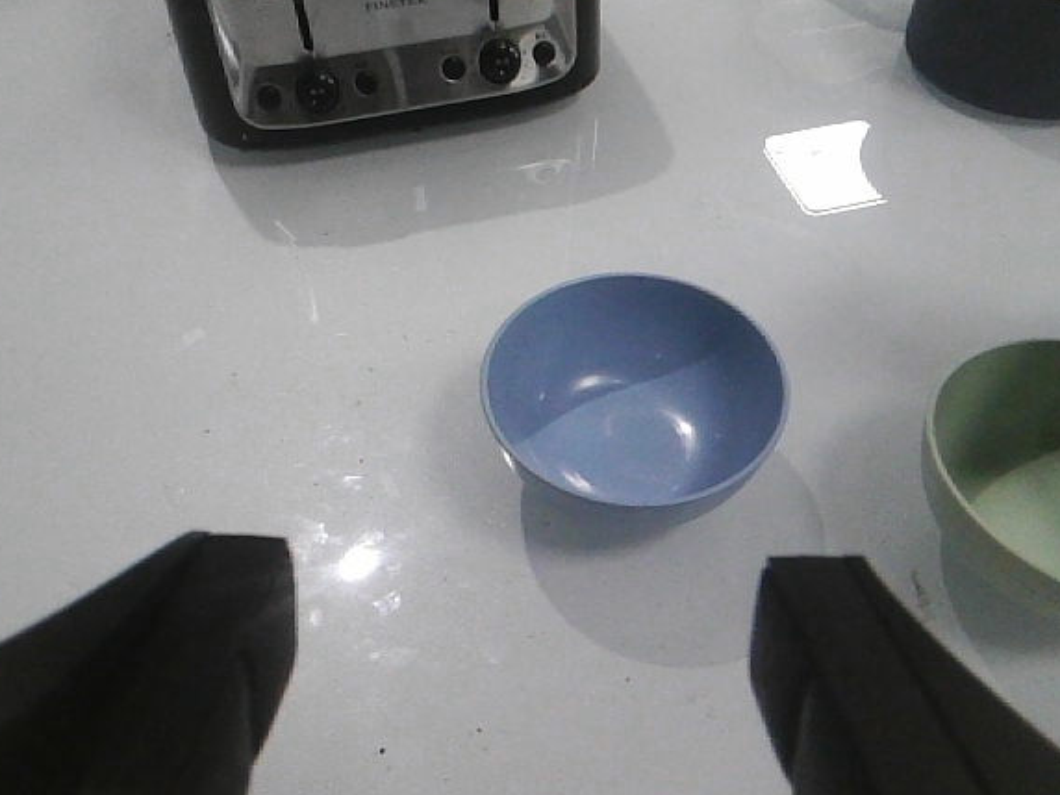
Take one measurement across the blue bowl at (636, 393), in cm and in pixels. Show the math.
Real size ≈ 13.1 cm
Edges: (482, 391), (786, 391)
Size in pixels = 786 - 482 = 304 px
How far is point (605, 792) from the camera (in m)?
0.34
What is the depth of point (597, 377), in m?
0.46
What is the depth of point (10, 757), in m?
0.07
